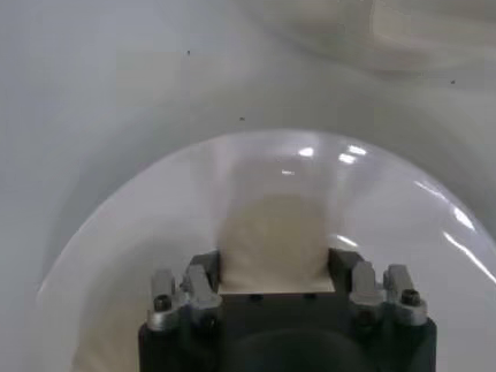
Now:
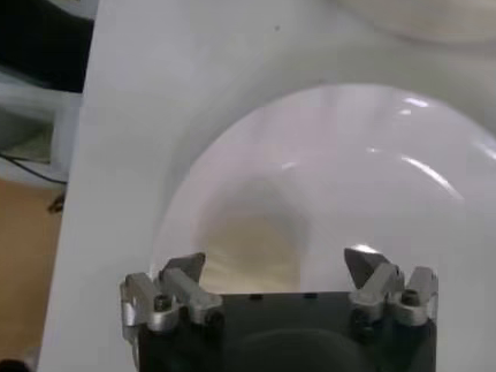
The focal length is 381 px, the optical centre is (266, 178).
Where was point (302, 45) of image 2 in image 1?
[218, 71]
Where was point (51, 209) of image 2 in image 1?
out of view
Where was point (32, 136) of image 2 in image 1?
out of view
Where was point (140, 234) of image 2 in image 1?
[18, 315]
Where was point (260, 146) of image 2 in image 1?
[161, 206]
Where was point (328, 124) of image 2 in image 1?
[247, 175]
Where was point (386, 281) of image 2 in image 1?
on the gripper
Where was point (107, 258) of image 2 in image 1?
out of view
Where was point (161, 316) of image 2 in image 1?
on the gripper
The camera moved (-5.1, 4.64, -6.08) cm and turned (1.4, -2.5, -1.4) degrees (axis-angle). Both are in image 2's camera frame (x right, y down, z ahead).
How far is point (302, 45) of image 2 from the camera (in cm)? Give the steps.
Same point in image 1: (218, 71)
Lens distortion: small
Corrected for the turn = (218, 71) rotated by (-1.4, 2.5, 1.4) degrees = (238, 80)
Disparity in x = 238 − 302 = -64 px
Pixels from centre = 238 − 266 = -28 px
Depth = (focal length × move right − pixels from centre × move ahead) / disparity = (381 × (-5.1) − (-28) × (-6.08)) / (-64) = (-1943.1 − 170.24) / (-64) = -2113.34 / (-64) = 33.0 cm
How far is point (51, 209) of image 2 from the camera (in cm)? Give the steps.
Same point in image 1: out of view, so can't triangulate
Estimated depth ≈ 105.9 cm
